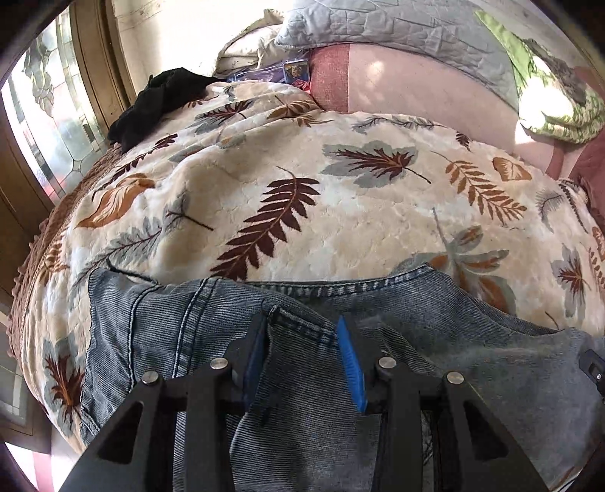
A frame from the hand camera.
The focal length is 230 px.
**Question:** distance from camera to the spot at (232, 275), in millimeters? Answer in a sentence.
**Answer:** Looking through the camera, the spot at (232, 275) is about 196 millimeters away.

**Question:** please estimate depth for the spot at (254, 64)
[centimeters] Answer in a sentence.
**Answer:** Looking through the camera, the spot at (254, 64) is about 42.1 centimeters away.

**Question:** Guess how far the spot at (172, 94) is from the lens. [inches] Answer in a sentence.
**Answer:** The distance between the lens and the spot at (172, 94) is 16.7 inches.

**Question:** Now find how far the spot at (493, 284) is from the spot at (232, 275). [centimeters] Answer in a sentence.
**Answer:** The real-world distance between the spot at (232, 275) and the spot at (493, 284) is approximately 26.2 centimeters.

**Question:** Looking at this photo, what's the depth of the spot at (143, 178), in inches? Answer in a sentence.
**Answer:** Looking through the camera, the spot at (143, 178) is about 11.3 inches away.

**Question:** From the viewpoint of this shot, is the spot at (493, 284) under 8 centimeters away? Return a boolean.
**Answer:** false

